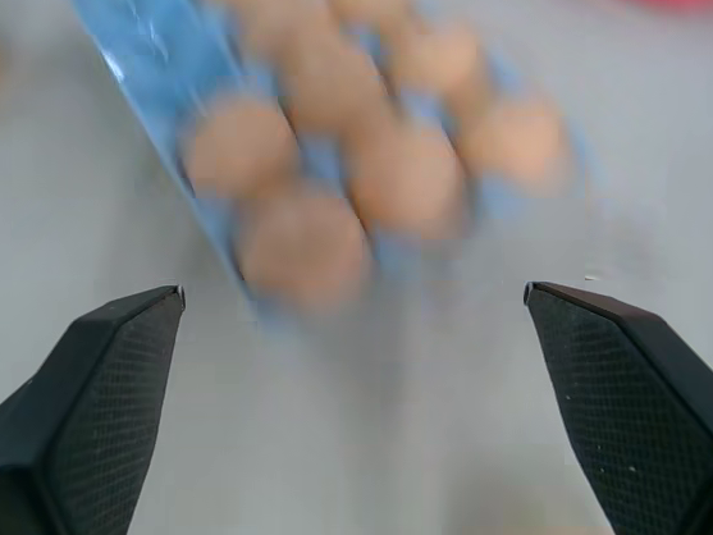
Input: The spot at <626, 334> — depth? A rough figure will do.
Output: 7 cm
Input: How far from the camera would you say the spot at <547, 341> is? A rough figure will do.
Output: 10 cm
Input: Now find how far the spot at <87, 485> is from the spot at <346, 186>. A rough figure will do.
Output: 12 cm
